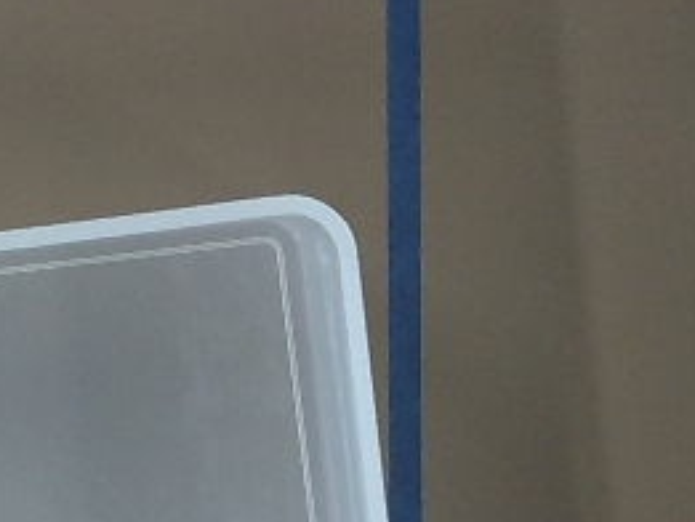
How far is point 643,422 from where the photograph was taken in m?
0.408

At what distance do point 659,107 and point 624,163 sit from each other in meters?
0.021

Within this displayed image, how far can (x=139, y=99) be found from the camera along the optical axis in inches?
15.35

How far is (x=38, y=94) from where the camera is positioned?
38.7 centimetres

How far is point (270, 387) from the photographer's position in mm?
394

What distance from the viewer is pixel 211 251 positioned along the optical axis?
388 millimetres

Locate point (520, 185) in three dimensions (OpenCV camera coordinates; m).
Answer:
(0.054, -0.024, 0.401)

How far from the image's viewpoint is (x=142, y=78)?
0.390 metres

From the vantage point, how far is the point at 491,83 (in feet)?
1.307

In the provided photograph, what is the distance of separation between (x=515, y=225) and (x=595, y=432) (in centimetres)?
7.0

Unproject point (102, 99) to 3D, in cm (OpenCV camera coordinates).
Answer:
(-7.8, -5.2, 38.9)

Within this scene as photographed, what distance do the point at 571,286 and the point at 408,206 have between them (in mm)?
57

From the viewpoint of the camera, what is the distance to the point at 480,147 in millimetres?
399

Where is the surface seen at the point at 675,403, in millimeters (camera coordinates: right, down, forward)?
(102, 44, 408)

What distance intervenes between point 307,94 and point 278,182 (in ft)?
0.097

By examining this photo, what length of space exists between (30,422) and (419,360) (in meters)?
0.125

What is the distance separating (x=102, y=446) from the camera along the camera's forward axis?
0.390 m
